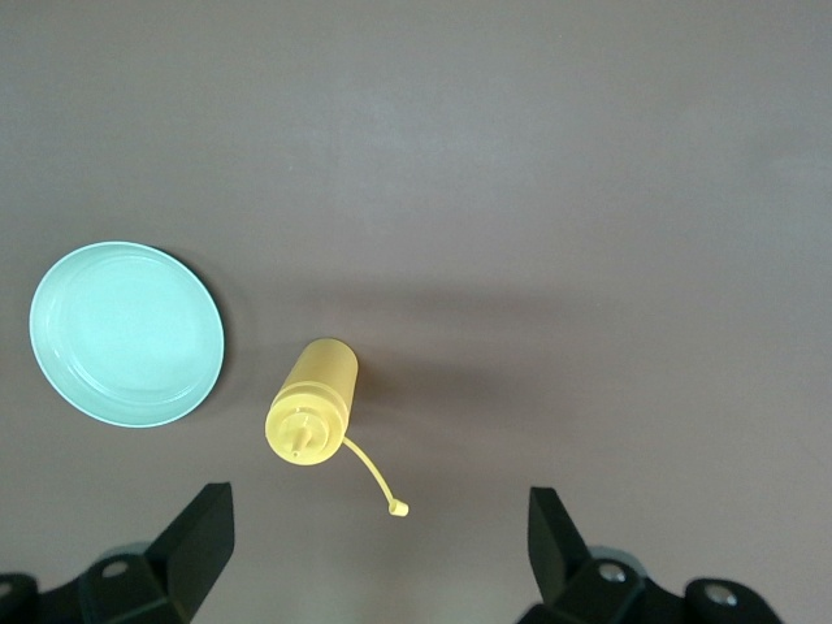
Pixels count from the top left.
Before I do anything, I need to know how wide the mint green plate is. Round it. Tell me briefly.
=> Somewhere near 20 cm.
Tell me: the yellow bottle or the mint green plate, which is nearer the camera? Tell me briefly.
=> Closer: the yellow bottle
